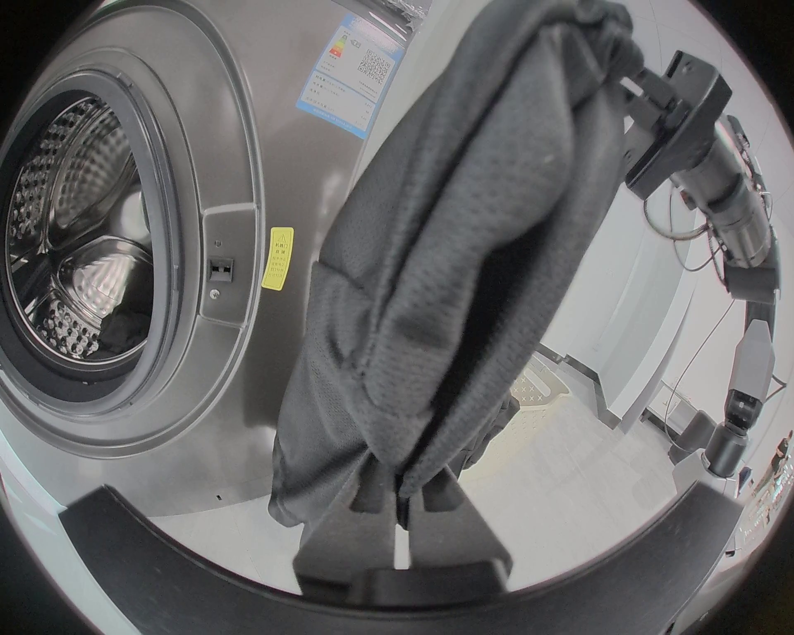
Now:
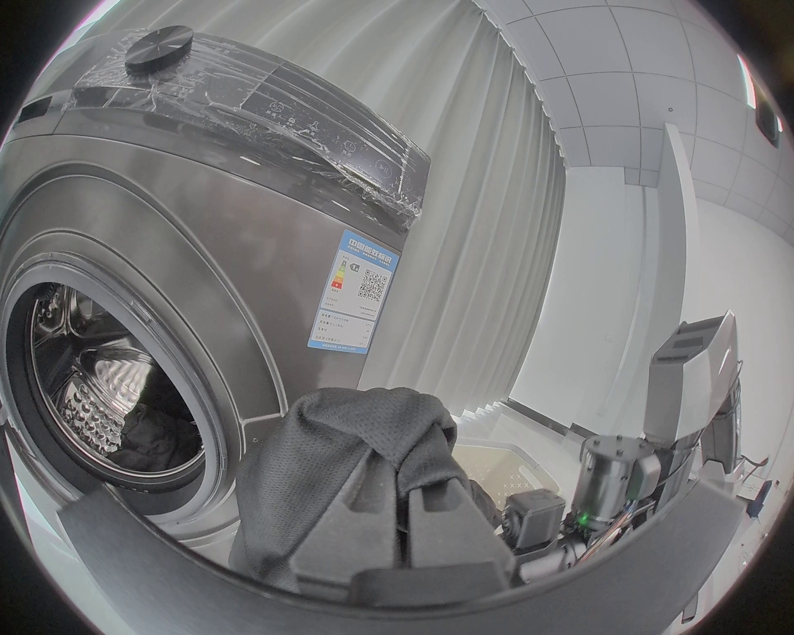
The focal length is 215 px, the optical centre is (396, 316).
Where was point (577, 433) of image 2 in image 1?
[570, 364]
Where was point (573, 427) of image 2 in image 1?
[567, 358]
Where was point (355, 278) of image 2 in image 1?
[356, 53]
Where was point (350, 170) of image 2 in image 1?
out of view
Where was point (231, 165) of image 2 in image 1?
out of view
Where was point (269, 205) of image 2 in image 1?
out of view
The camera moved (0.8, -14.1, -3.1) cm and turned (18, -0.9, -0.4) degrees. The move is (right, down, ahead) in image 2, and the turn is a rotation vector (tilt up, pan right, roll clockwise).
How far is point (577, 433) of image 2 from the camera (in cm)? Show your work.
Same point in image 1: (570, 364)
Lens distortion: too large to triangulate
Estimated depth ≈ 156.4 cm
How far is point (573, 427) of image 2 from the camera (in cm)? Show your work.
Same point in image 1: (567, 358)
Lens distortion: too large to triangulate
Estimated depth ≈ 159.8 cm
